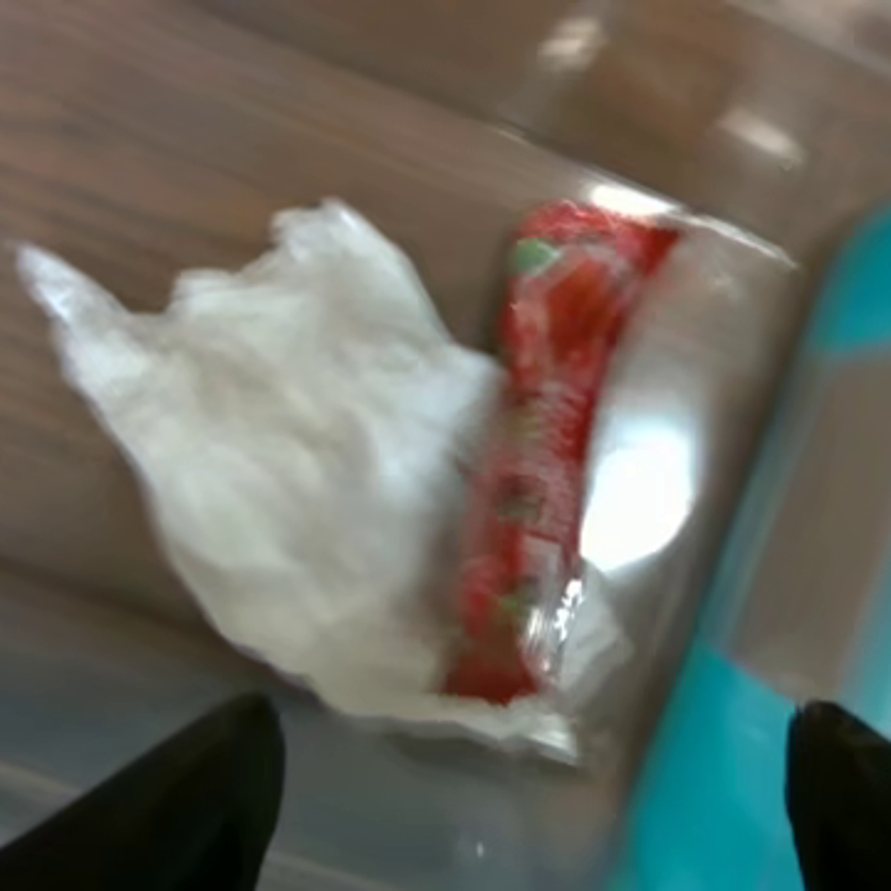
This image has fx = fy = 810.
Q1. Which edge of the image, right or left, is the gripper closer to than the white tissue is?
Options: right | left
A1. right

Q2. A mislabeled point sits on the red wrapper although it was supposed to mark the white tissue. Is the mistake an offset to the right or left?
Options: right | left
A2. right

